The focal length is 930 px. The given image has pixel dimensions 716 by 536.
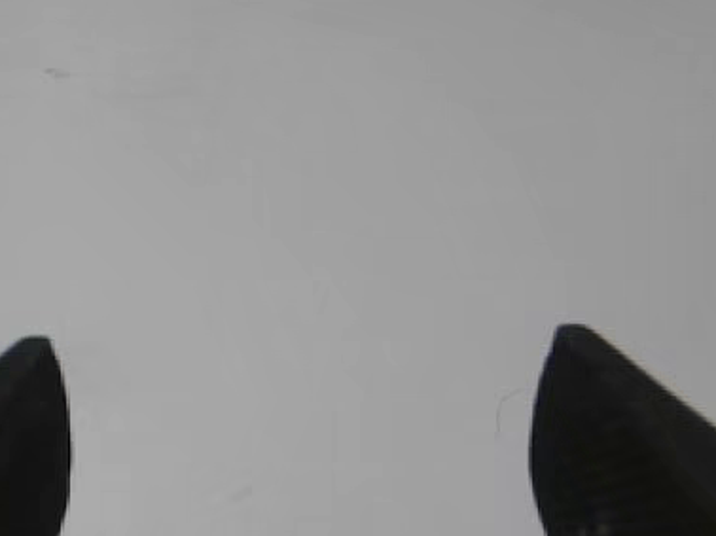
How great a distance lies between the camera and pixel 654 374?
0.368 m

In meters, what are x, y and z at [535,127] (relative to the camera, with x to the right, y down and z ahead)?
(0.083, -0.066, 0.436)

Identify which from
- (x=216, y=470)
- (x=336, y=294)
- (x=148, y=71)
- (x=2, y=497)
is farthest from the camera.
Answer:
(x=148, y=71)

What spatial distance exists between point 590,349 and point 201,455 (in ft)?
0.798

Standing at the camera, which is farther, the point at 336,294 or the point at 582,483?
the point at 336,294

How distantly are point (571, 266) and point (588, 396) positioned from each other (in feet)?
0.969

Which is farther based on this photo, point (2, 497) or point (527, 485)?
point (527, 485)

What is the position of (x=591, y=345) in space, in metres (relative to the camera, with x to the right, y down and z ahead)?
(0.029, 0.009, 0.116)

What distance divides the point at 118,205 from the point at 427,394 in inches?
6.05

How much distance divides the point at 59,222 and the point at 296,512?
159mm

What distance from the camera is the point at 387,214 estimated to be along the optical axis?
40.2cm

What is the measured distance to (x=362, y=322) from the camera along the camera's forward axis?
1.218 feet

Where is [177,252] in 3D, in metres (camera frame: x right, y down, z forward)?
(-0.075, -0.006, 0.383)

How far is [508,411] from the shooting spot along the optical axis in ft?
1.164

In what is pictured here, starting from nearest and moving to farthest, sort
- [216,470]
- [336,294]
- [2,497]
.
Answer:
[2,497] < [216,470] < [336,294]

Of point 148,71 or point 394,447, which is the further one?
point 148,71

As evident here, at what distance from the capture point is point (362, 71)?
0.450 meters

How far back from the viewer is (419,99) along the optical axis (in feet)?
1.447

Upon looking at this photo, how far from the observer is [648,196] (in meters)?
0.418

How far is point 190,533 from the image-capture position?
321mm

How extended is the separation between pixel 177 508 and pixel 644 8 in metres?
0.346

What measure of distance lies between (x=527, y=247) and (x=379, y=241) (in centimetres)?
6.3

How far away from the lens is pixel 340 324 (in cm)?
37.0
